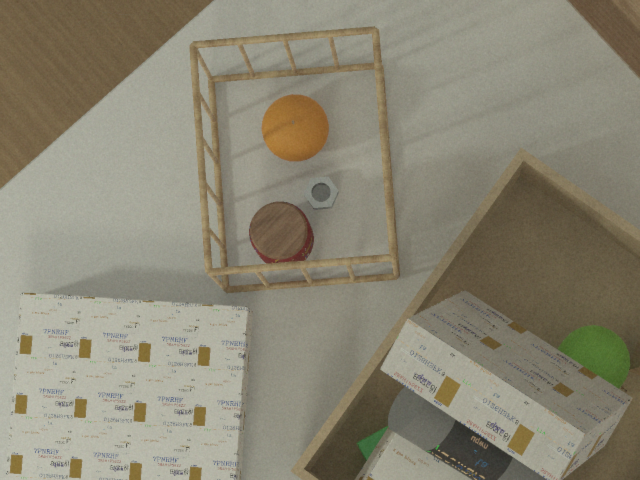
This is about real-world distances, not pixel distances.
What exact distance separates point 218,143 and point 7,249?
25.1 cm

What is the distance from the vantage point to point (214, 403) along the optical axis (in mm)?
2513

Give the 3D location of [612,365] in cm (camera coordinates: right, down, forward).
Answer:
(29.7, 12.7, 248.6)

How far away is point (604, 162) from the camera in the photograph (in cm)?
258.7

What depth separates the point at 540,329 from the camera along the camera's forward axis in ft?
8.424

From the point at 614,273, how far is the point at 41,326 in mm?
601

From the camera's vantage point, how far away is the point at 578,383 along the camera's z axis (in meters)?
2.404

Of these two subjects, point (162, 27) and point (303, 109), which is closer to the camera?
point (303, 109)

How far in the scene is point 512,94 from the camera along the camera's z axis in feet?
8.527

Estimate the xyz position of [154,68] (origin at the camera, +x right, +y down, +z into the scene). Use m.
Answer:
(-0.177, -0.184, 2.621)

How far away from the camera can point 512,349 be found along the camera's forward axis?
2.402 metres

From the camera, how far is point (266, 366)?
8.465 feet

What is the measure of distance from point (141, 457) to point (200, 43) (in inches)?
17.03

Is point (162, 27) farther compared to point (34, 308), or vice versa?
point (162, 27)

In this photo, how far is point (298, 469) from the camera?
2447 mm

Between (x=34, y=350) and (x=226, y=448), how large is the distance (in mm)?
223

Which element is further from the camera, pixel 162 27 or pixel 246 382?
pixel 162 27
